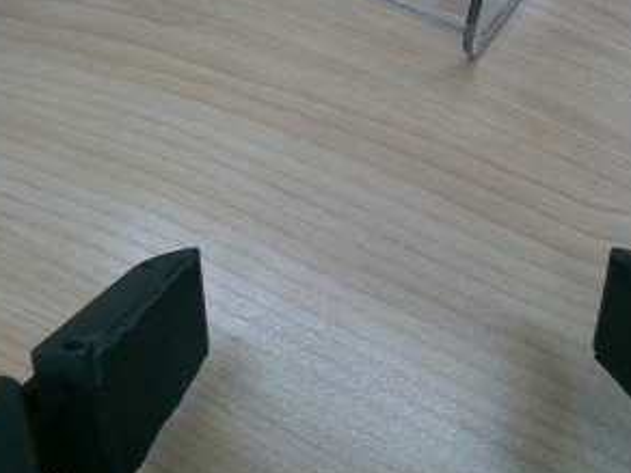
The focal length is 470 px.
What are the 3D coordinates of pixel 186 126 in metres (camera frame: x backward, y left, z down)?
(-0.149, 0.039, -0.034)

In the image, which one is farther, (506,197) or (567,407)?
(506,197)

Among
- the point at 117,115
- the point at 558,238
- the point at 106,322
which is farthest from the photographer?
the point at 117,115

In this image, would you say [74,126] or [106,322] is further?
[74,126]

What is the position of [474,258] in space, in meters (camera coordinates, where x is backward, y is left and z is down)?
(-0.127, -0.044, 0.006)

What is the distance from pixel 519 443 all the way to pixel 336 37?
141 millimetres

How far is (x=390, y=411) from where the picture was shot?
109mm

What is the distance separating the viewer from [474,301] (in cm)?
12.2

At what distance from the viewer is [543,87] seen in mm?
157

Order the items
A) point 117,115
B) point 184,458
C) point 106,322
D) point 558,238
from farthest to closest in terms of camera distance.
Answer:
point 117,115
point 558,238
point 184,458
point 106,322

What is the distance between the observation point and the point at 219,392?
0.370 feet

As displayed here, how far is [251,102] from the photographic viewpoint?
0.153 metres

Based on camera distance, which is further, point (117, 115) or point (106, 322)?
point (117, 115)

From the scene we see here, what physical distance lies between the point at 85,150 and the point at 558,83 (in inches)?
6.17

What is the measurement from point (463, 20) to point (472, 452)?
5.91 inches

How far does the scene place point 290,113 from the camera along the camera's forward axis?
0.496 feet

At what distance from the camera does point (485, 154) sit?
0.144m

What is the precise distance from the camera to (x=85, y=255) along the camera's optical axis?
130mm

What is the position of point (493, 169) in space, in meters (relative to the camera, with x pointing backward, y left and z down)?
(-0.141, -0.055, -0.021)

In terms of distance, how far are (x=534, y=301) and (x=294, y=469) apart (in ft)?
0.243

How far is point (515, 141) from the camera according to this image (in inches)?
5.76

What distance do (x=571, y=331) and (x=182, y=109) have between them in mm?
131

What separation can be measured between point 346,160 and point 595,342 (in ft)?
0.273
